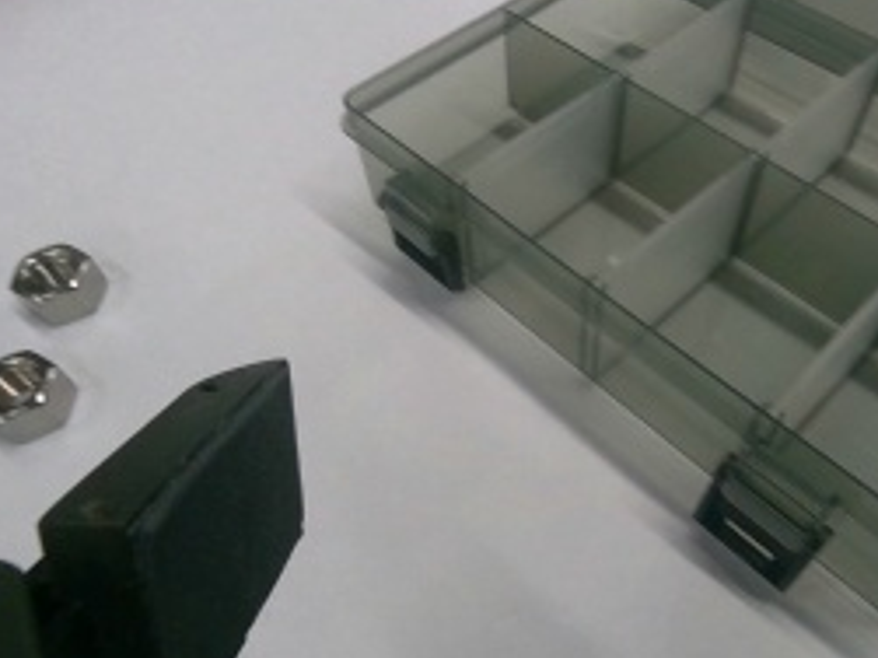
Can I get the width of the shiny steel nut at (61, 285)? 22 millimeters.
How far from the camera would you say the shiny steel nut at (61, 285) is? 217 millimeters.
